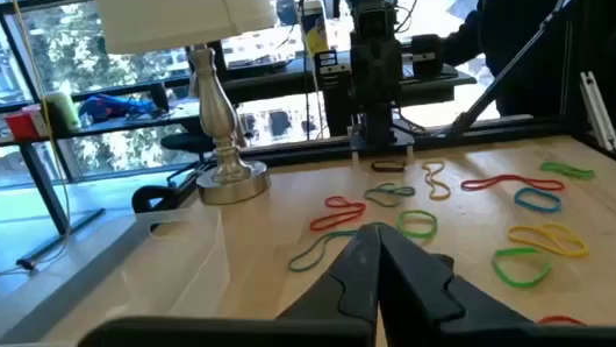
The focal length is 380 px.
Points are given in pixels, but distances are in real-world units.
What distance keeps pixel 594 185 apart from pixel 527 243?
7.29 inches

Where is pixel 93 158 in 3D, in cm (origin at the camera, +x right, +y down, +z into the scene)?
(-207.9, -14.0, 378.1)

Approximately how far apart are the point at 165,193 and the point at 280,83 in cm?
55.3

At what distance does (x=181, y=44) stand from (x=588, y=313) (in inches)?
20.63

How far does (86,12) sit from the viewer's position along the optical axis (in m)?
3.195

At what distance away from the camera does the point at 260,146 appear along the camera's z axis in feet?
2.852

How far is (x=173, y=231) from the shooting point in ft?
1.573

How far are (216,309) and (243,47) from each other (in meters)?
2.617

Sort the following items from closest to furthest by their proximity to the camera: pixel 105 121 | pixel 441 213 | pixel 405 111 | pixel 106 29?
pixel 441 213, pixel 106 29, pixel 405 111, pixel 105 121

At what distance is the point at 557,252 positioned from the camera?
1.207 ft

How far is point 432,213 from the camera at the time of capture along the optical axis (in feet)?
1.603

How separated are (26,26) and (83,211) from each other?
1611 millimetres

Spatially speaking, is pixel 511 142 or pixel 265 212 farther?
pixel 511 142

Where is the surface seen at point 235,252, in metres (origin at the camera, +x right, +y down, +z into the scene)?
(-0.091, 0.100, 0.482)

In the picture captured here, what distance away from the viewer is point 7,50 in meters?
3.408

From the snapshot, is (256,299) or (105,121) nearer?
(256,299)

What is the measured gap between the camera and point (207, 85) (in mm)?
618

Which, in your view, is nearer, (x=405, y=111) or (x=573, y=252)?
(x=573, y=252)

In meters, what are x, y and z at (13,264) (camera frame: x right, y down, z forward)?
(-1.905, 0.593, 2.536)

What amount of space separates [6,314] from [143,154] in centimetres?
359.4

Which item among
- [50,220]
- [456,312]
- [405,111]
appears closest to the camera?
[456,312]

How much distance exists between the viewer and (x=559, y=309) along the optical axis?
0.298 metres

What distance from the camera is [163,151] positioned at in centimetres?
365.6
